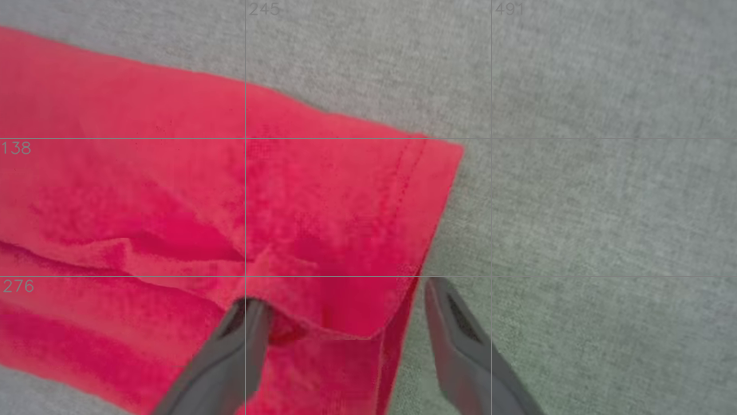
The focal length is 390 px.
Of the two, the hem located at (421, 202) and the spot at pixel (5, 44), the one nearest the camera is the hem located at (421, 202).
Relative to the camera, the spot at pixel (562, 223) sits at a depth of 5.4 inches.
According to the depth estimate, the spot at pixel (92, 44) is 6.2 inches from the camera.
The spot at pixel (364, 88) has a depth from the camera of 5.7 inches.
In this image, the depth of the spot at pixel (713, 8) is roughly 5.8 inches.
